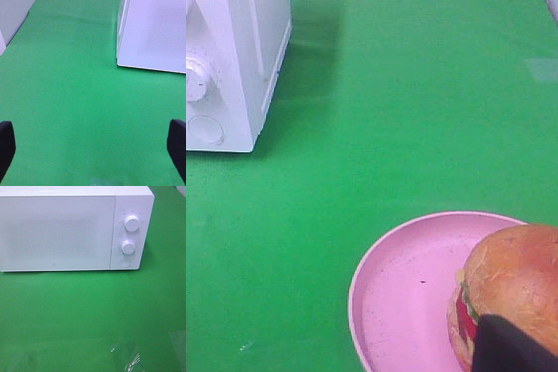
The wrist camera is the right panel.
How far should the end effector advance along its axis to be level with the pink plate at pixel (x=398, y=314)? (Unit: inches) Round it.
9 in
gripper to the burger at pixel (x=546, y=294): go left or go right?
right
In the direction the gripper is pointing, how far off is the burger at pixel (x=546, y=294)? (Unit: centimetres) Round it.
16 cm
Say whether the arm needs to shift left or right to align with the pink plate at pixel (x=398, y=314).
right
